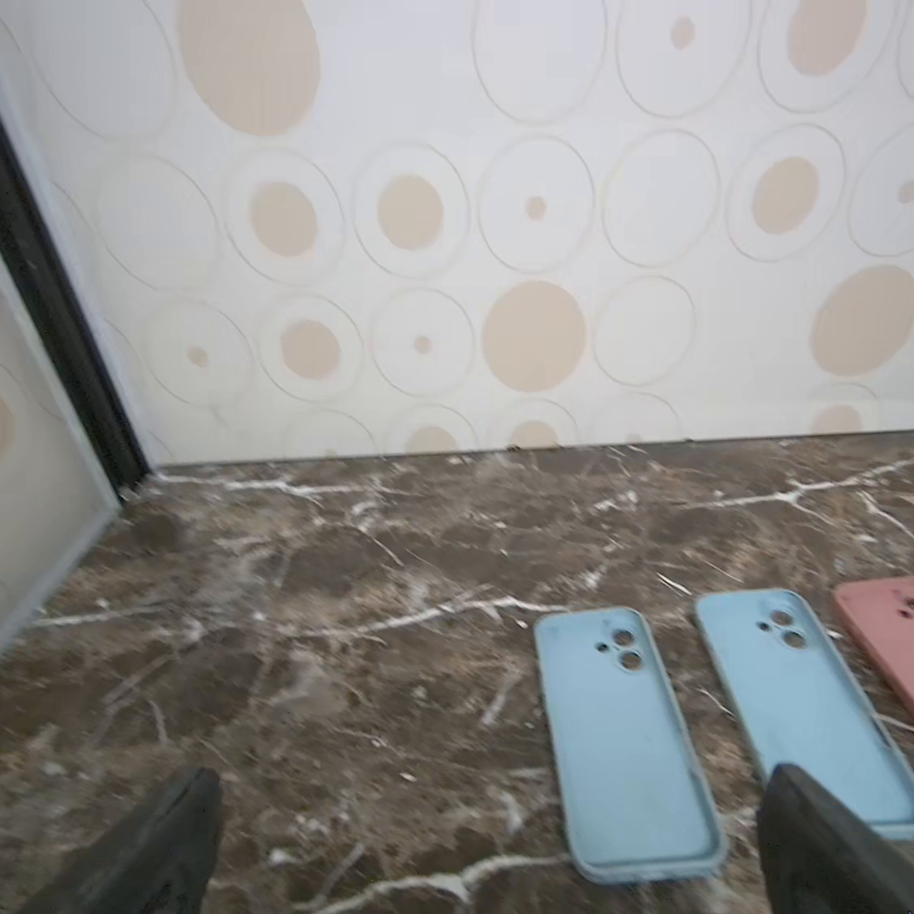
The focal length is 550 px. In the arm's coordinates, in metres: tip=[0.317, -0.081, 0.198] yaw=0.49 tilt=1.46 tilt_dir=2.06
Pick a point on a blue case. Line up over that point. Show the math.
Blue case: pixel (630, 752)
Where the gripper would land: below the picture
Gap right in the picture ≈ 0.080 m
Gap up in the picture ≈ 0.126 m
Picture right, in the arm's axes = (cos(yaw), sin(yaw)) = (cos(0.49), sin(0.49)) = (0.882, 0.471)
Picture up, in the arm's axes = (-sin(yaw), cos(yaw)) = (-0.471, 0.882)
Move = gap right × picture right + gap up × picture up = 0.080 × (0.882, 0.471) + 0.126 × (-0.471, 0.882) = (0.011, 0.149) m
New position = tip + move = (0.317, -0.081) + (0.011, 0.149) = (0.328, 0.068) m
Distance to move = √(0.011² + 0.149²) = 0.149 m
Lined up to begin with (within 0.02 m)? 0.149 ≥ 0.02, so no
